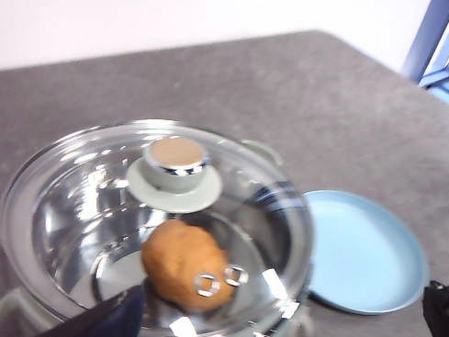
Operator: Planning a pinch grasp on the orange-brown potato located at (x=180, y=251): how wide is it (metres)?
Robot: 0.065 m
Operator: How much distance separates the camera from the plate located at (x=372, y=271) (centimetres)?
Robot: 53.2 cm
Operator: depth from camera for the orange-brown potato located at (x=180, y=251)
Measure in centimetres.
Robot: 36.4 cm
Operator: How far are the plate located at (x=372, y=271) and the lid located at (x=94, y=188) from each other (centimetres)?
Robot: 33.6 cm
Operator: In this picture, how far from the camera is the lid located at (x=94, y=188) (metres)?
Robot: 0.388 m
